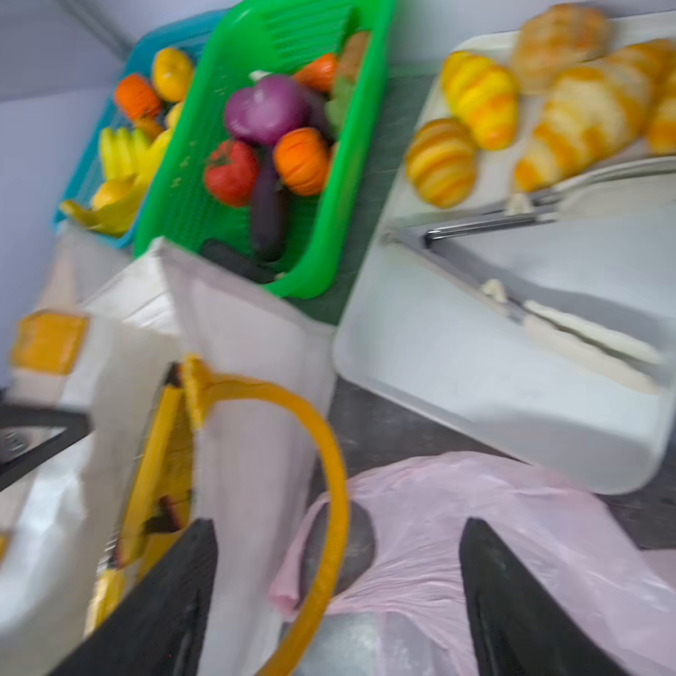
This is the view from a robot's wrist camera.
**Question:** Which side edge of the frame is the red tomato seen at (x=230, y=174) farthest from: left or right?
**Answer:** right

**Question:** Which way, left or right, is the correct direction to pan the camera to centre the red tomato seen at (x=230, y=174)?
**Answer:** left

